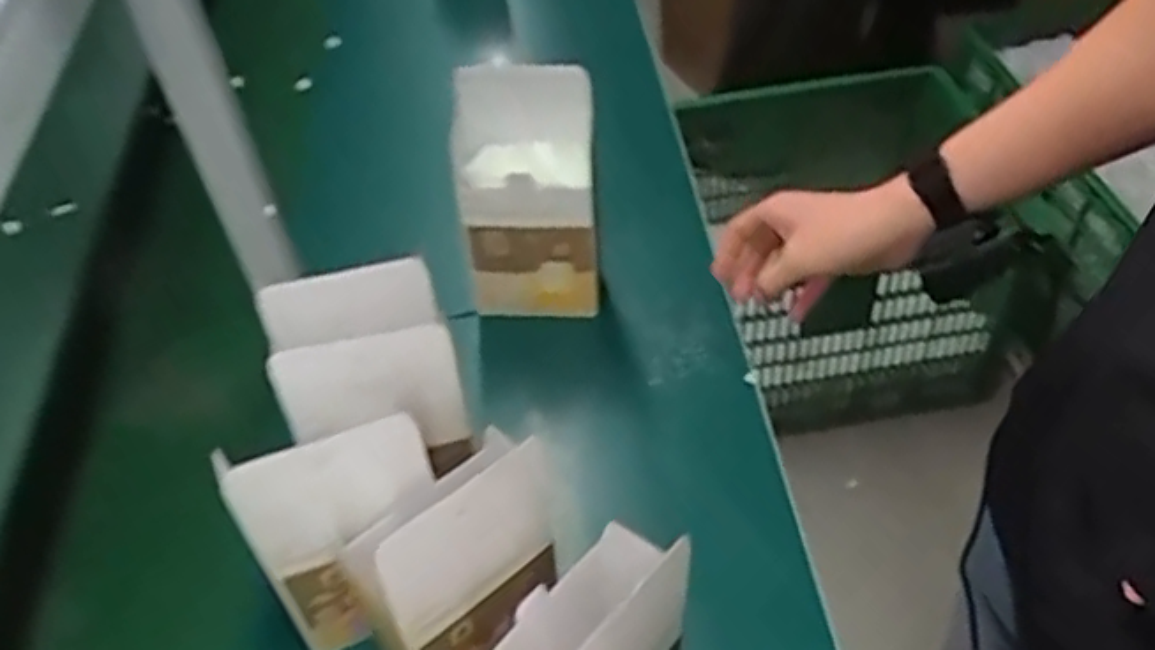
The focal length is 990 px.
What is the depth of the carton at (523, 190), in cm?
91.3
